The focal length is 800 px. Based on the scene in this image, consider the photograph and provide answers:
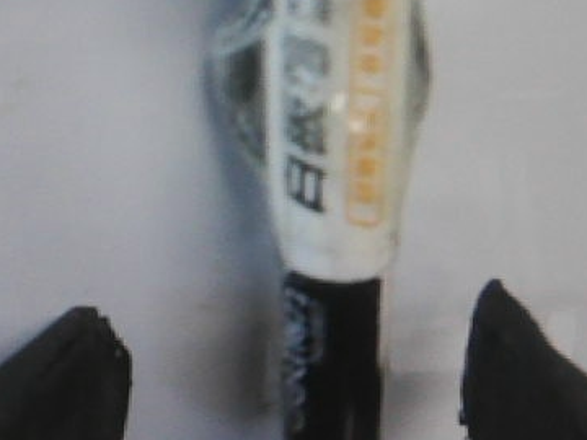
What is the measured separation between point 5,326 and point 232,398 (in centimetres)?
4.2

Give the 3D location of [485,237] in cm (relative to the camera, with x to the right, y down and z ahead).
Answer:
(3.5, 0.3, 14.5)

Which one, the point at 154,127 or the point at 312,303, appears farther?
the point at 154,127

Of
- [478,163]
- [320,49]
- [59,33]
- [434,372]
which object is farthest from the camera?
[434,372]

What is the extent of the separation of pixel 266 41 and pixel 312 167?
0.051 feet

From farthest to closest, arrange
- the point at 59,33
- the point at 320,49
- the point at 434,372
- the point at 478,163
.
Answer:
the point at 434,372, the point at 478,163, the point at 59,33, the point at 320,49

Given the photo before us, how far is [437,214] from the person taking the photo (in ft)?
0.465

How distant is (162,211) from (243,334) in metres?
0.029

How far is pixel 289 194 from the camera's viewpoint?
0.311ft

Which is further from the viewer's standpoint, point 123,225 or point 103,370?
point 123,225

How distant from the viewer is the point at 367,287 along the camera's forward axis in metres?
0.098

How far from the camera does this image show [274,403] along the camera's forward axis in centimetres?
15.1

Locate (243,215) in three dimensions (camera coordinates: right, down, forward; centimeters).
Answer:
(-0.8, -0.1, 13.0)

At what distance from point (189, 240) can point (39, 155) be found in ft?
0.088

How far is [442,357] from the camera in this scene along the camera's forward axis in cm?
15.7

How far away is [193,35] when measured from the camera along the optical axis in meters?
0.114

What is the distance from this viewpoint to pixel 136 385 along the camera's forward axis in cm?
14.3

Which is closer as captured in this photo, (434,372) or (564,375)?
(564,375)

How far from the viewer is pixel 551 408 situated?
0.087 metres

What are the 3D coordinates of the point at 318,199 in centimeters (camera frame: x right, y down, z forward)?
(0.3, -0.2, 9.5)

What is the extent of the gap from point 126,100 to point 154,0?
0.050 ft

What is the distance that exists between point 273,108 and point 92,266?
53 millimetres

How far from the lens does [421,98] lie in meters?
0.119
